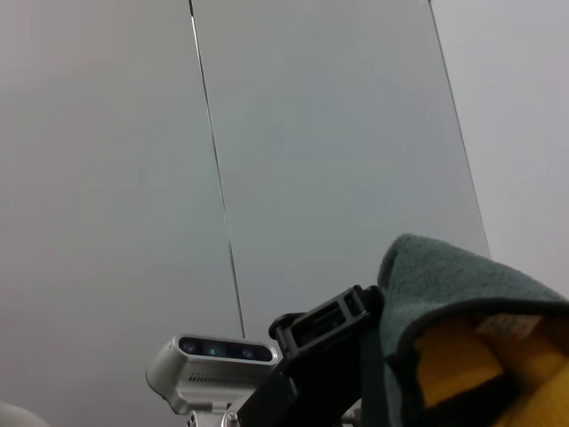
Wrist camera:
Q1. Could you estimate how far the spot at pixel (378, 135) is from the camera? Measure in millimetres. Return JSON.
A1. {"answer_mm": 810}

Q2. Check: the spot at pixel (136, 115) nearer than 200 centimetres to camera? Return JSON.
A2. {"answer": true}

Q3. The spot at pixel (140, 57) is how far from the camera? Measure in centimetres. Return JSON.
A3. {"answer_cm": 73.3}

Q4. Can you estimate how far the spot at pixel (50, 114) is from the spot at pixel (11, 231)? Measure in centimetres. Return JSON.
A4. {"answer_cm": 15.5}

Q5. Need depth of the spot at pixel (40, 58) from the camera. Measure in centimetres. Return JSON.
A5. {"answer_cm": 69.4}

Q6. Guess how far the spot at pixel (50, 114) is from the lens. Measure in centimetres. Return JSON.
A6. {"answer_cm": 68.0}

